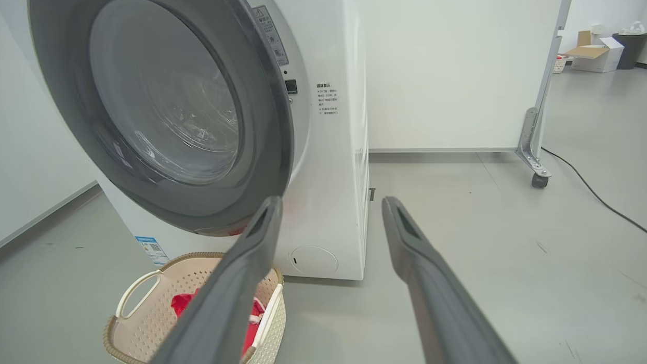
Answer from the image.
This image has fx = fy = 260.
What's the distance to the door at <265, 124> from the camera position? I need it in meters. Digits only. 0.328
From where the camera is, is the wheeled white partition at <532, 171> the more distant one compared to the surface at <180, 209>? Yes
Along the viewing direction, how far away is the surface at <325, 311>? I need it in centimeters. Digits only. 53.4
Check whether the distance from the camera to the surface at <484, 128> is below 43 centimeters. No
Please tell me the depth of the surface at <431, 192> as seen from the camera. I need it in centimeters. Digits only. 86.2
